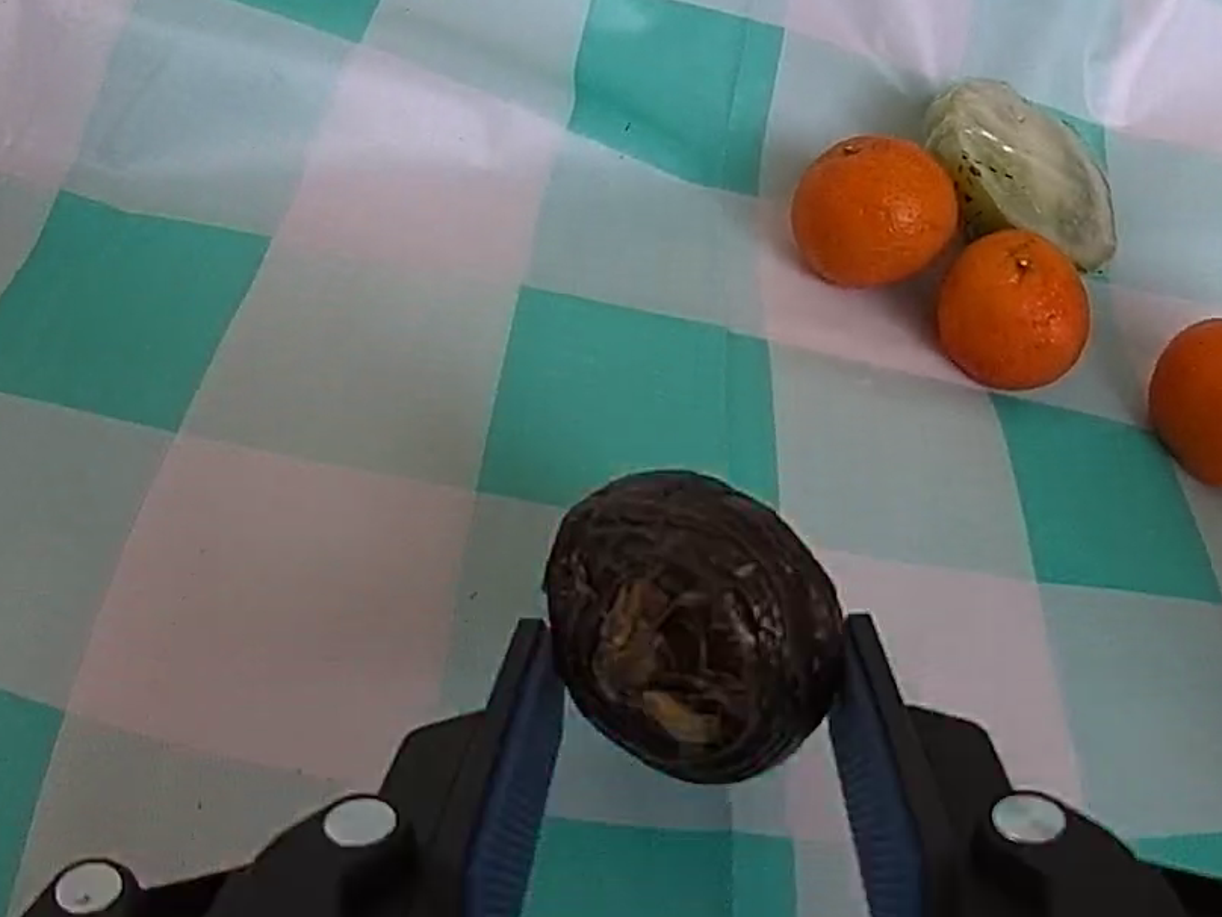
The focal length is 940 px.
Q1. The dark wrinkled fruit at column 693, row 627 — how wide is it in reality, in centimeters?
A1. 4.2

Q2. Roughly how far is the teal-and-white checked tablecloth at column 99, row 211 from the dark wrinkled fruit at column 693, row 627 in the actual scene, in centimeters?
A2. 17.1

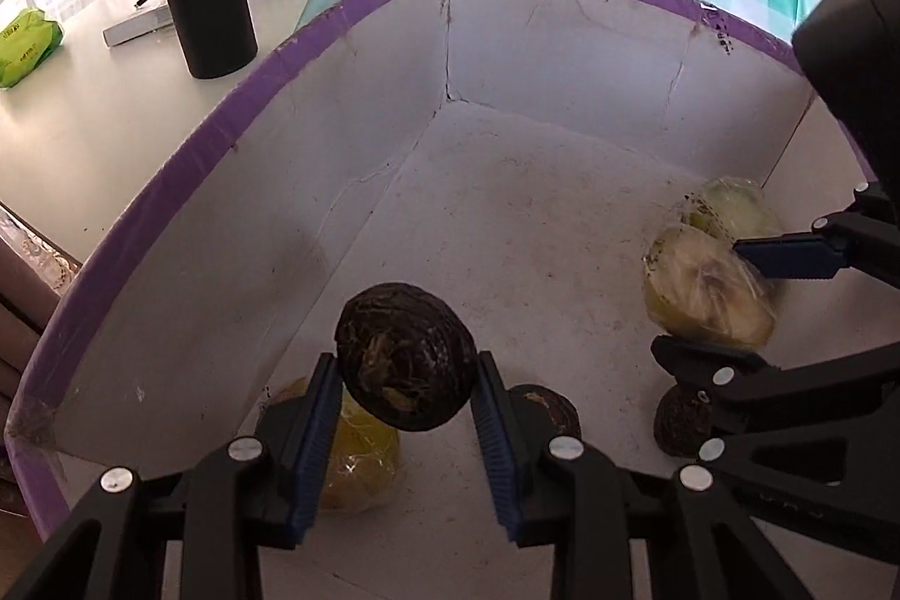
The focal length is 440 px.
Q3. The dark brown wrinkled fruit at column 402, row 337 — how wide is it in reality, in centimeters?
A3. 3.5

